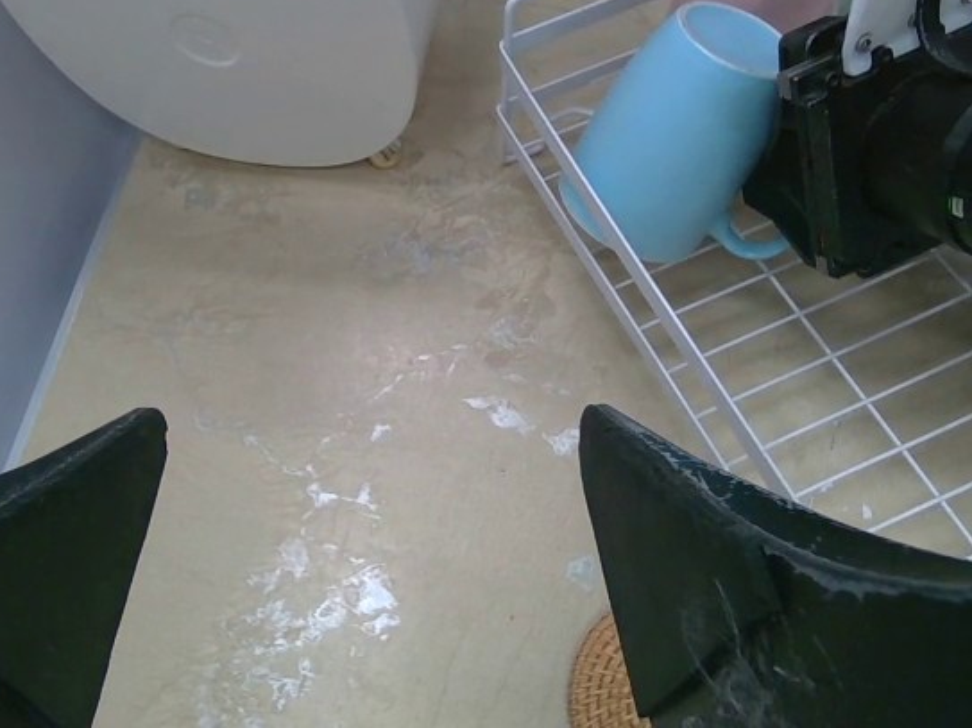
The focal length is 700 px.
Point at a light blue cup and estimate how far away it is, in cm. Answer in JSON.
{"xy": [677, 136], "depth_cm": 30.9}
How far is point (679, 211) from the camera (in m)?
0.331
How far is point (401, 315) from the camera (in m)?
0.434
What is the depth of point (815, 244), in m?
0.280
